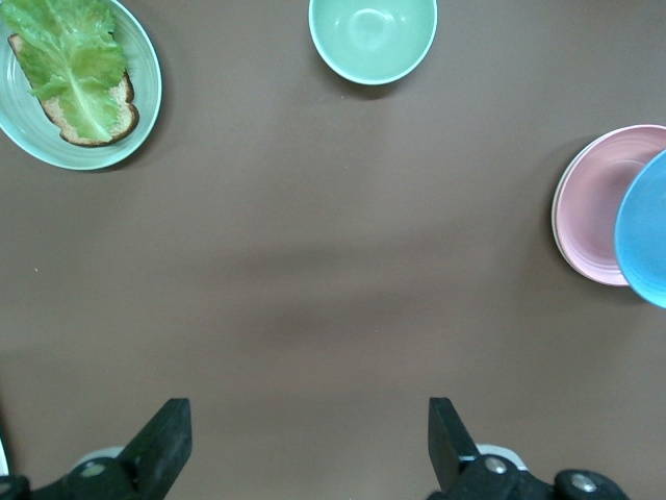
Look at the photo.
Left of the end effector or right of it, where's the blue plate located at (647, 233)?
Right.

Say whether I should move up or down, in my camera's view, to point at the blue plate located at (647, 233).
Up.

Along the approach direction, how far must the gripper still advance to reach the blue plate located at (647, 233)? Measure in millimetres.
270 millimeters.

